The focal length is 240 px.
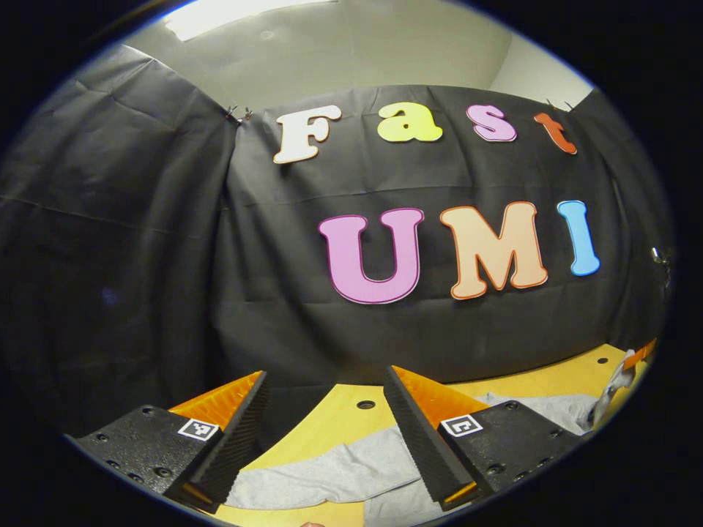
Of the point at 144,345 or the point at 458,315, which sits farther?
the point at 458,315

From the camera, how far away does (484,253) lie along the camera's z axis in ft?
1.991

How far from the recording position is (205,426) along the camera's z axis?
5.7cm

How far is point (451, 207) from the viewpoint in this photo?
25.10 inches

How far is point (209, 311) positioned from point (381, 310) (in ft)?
1.877

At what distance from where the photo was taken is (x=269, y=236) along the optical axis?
73.1 cm

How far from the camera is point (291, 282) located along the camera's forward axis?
2.337 feet

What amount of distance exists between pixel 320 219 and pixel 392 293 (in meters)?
0.333

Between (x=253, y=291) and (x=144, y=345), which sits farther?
(x=253, y=291)

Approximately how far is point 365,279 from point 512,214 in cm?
52.2

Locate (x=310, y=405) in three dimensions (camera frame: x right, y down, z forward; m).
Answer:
(-0.126, 0.563, 0.666)

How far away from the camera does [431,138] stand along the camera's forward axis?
25.99 inches

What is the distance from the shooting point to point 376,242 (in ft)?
2.219

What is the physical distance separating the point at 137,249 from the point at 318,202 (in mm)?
553

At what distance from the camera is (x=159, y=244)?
17.45 inches

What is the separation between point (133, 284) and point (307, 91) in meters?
1.114

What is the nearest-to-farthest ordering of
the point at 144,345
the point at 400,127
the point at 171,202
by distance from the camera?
1. the point at 144,345
2. the point at 171,202
3. the point at 400,127

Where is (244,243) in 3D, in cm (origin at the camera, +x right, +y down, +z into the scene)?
(-36.1, -7.9, 73.6)

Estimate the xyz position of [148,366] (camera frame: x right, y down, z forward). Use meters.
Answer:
(-0.475, 0.284, 0.347)

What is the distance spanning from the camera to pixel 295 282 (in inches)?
27.96

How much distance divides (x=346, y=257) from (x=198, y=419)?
63.1 centimetres

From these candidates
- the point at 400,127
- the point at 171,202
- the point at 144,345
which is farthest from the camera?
the point at 400,127
